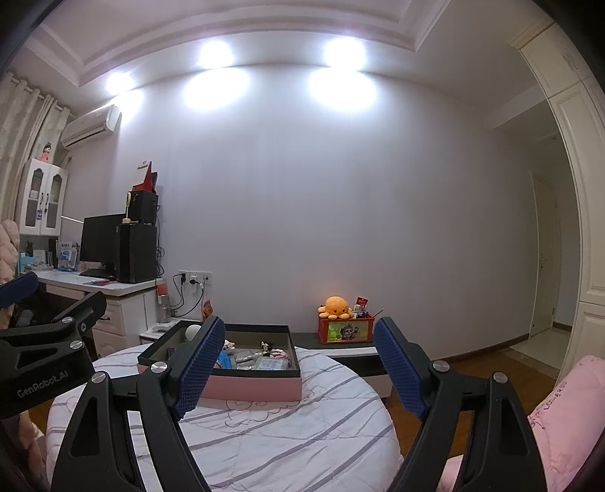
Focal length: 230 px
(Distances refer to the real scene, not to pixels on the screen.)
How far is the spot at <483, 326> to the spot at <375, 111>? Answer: About 214 cm
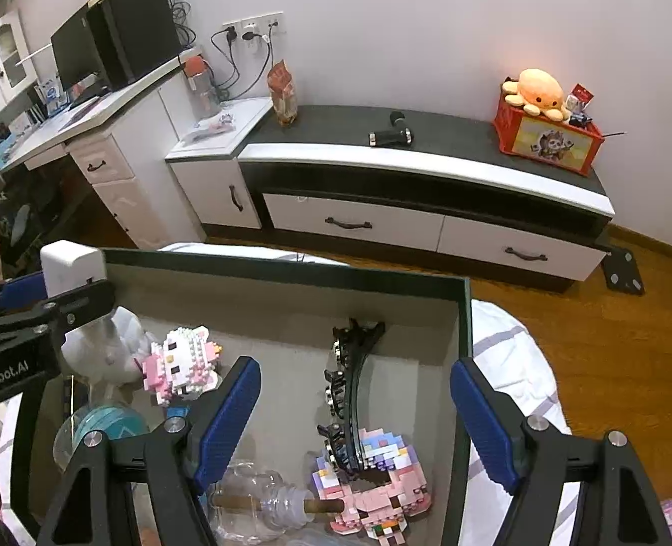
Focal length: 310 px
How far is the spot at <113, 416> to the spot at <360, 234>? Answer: About 93 cm
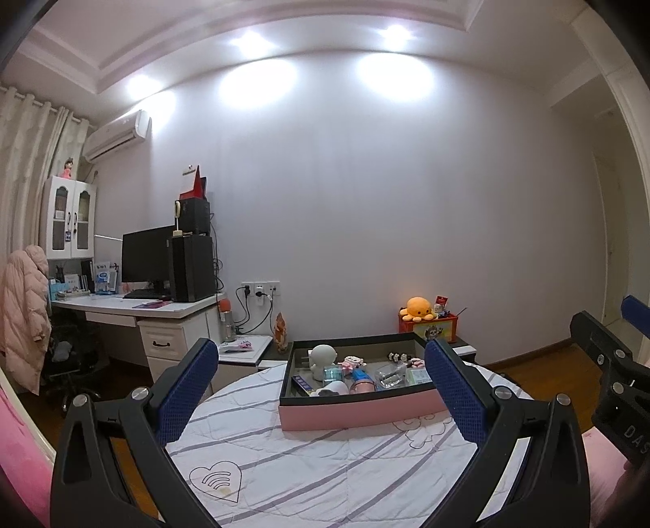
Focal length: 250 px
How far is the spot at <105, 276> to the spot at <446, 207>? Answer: About 267 cm
